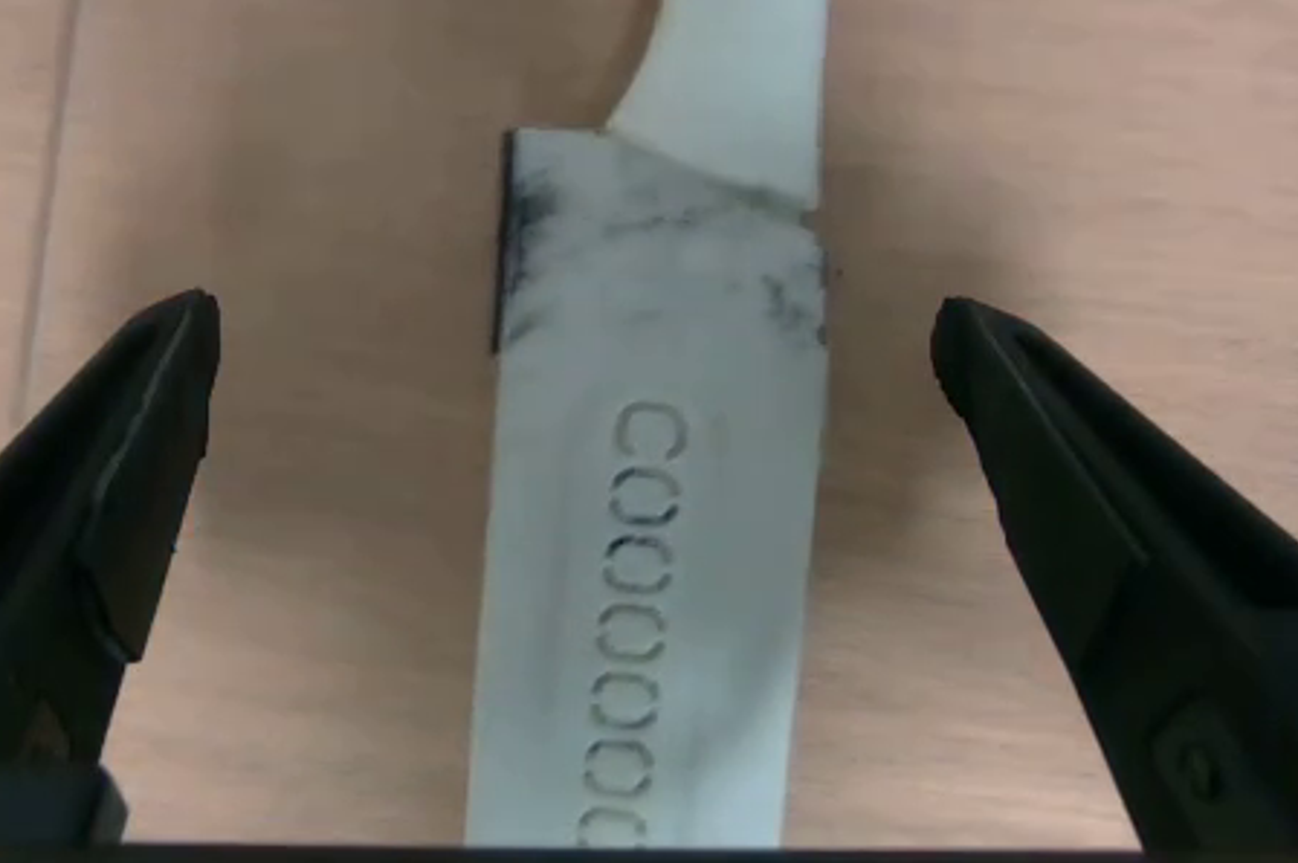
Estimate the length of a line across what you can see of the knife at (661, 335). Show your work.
Physical size: about 4.5 cm
Edge pixels: (497, 326), (827, 345)
Apparent size = sqrt((827 - 497)^2 + (345 - 326)^2) = 331 px
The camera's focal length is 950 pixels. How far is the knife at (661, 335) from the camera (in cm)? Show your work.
Depth = focal length * physical size / apparent size = 950 * 4.5 / 331 = 12.9 cm
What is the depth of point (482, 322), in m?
0.14
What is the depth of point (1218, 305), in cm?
14.4
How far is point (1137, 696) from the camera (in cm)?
8.7
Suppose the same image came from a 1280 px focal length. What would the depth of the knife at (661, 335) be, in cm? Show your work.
Depth = focal length * physical size / apparent size = 1280 * 4.5 / 331 = 17.4 cm
